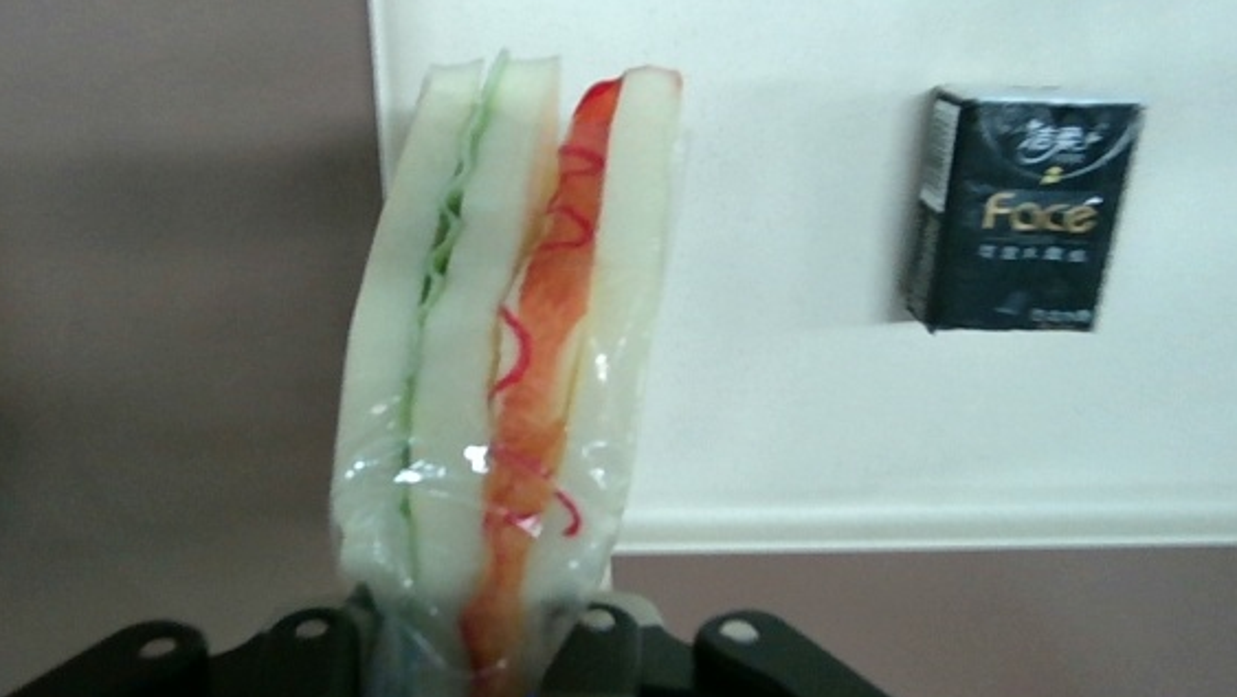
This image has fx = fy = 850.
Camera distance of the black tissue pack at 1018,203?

roughly 25.0 centimeters

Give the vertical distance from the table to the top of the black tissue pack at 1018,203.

roughly 2.9 centimeters

